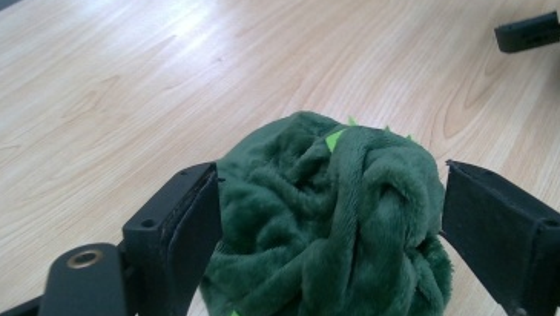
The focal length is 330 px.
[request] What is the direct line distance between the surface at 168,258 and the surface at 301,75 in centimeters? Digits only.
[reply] 25.9
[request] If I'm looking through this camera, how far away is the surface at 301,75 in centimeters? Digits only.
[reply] 30.7
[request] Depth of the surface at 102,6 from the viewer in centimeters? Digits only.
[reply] 38.0
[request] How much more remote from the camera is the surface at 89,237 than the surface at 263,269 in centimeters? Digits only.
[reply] 6.3
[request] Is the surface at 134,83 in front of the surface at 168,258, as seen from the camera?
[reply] No.
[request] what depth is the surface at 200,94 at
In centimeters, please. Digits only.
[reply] 30.3
